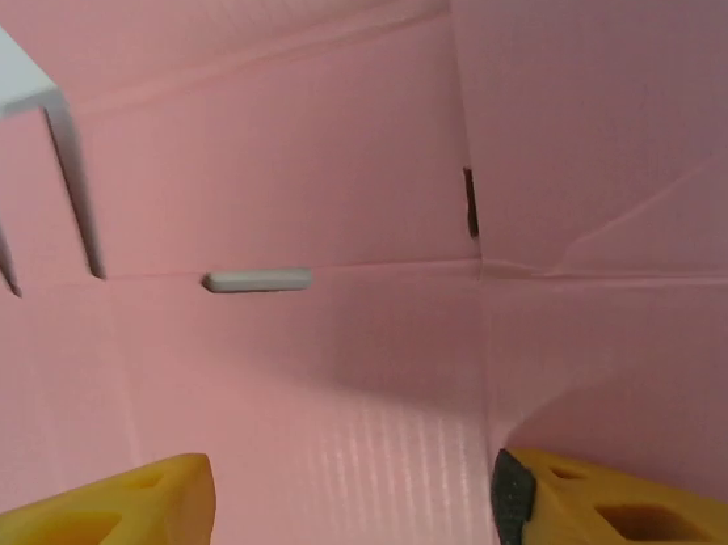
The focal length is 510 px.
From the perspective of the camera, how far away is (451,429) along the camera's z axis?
9.1 cm

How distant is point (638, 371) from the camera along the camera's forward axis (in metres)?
0.072

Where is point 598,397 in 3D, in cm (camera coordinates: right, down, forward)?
(3.5, 1.9, 7.6)

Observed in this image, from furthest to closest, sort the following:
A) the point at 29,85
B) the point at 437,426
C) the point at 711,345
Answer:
the point at 29,85
the point at 437,426
the point at 711,345

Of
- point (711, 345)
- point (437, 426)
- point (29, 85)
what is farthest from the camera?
point (29, 85)

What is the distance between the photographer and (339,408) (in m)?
0.101

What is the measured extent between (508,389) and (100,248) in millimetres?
99

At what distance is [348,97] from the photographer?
0.289ft

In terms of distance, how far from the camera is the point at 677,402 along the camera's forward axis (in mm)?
71

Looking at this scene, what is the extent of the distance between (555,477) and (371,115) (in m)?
0.065

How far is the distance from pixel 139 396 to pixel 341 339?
62 mm

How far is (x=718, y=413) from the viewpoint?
69mm

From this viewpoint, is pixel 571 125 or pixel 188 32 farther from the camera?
pixel 188 32

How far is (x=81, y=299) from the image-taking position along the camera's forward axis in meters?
0.129

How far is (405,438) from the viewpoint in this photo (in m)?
0.095

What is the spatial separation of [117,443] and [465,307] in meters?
0.105

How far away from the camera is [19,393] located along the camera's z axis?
0.152 m

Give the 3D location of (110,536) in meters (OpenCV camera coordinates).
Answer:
(-0.032, 0.034, 0.063)

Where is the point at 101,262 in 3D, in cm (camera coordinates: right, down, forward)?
(-6.4, -0.2, 12.3)

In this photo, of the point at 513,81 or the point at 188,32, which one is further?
the point at 188,32

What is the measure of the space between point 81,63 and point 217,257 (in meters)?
0.053

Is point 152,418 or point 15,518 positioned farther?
point 152,418
